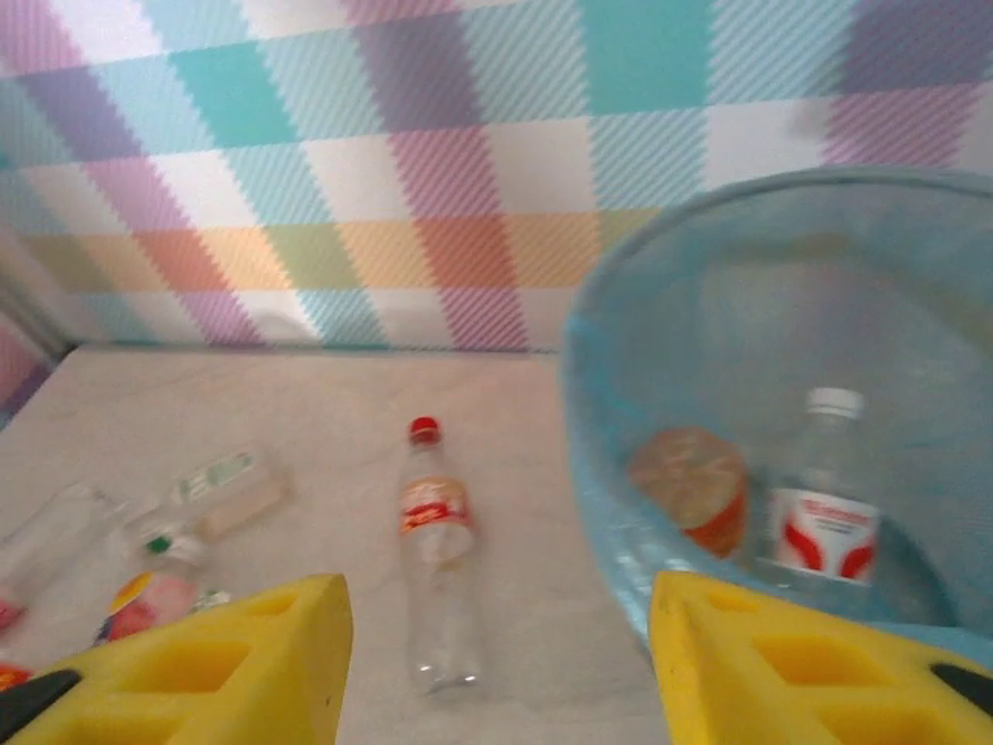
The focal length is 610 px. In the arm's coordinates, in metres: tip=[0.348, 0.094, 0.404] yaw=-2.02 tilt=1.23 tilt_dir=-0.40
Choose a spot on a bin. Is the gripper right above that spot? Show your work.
Bin: pixel (613, 388)
Where the gripper would land: below the image
Offset right in the image ≈ 0.037 m
Offset up in the image ≈ 0.161 m
Image right, in the arm's axes = (cos(yaw), sin(yaw)) = (cos(-2.02), sin(-2.02)) = (-0.434, -0.901)
Image up, in the arm's axes = (-sin(yaw), cos(yaw)) = (0.901, -0.434)
Move = offset right · image right + offset up · image up = 0.037 · (-0.434, -0.901) + 0.161 · (0.901, -0.434) = (0.129, -0.103) m
Goal = tip + move = (0.348, 0.094) + (0.129, -0.103) = (0.477, -0.009) m
Distance to move = √(0.129² + (-0.103)²) = 0.165 m
Lined up (within 0.02 m)? 0.165 ≥ 0.02, so no
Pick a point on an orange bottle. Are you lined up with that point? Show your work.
Orange bottle: pixel (691, 488)
Where the gripper would land: below the image
Offset right in the image ≈ 0.069 m
Offset up in the image ≈ 0.130 m
Image right, in the arm's axes = (cos(yaw), sin(yaw)) = (cos(-2.02), sin(-2.02)) = (-0.434, -0.901)
Image up, in the arm's axes = (-sin(yaw), cos(yaw)) = (0.901, -0.434)
Move = offset right · image right + offset up · image up = 0.069 · (-0.434, -0.901) + 0.130 · (0.901, -0.434) = (0.087, -0.119) m
Goal = tip + move = (0.348, 0.094) + (0.087, -0.119) = (0.435, -0.025) m
Distance to move = √(0.087² + (-0.119)²) = 0.147 m
Lined up (within 0.02 m)? 0.147 ≥ 0.02, so no
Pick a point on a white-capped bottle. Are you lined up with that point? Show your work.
White-capped bottle: pixel (823, 497)
Where the gripper would land: below the image
Offset right in the image ≈ 0.163 m
Offset up in the image ≈ 0.168 m
Image right, in the arm's axes = (cos(yaw), sin(yaw)) = (cos(-2.02), sin(-2.02)) = (-0.434, -0.901)
Image up, in the arm's axes = (-sin(yaw), cos(yaw)) = (0.901, -0.434)
Move = offset right · image right + offset up · image up = 0.163 · (-0.434, -0.901) + 0.168 · (0.901, -0.434) = (0.081, -0.220) m
Goal = tip + move = (0.348, 0.094) + (0.081, -0.220) = (0.429, -0.126) m
Distance to move = √(0.081² + (-0.220)²) = 0.234 m
Lined up (within 0.02 m)? 0.234 ≥ 0.02, so no
